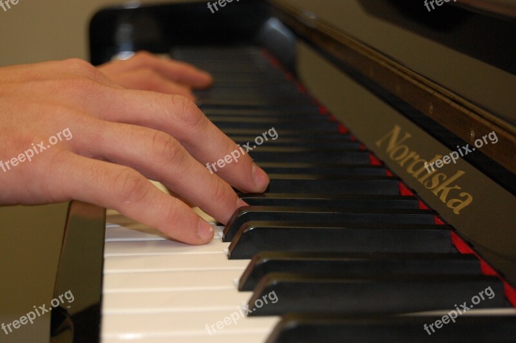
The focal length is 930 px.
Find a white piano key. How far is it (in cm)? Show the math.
Position in the image: (175, 302)
Endpoints: (102, 304), (249, 298)
Size in pixels = sqrt((249 - 102)**2 + (304 - 298)**2) = 147 px
True size ~ 5.0 cm
Distance = focal length * true size / size in pixels = 930 * 5.0 / 147 = 31.6 cm
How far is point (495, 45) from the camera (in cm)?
38.8
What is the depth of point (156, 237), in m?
0.370
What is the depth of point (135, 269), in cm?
33.7
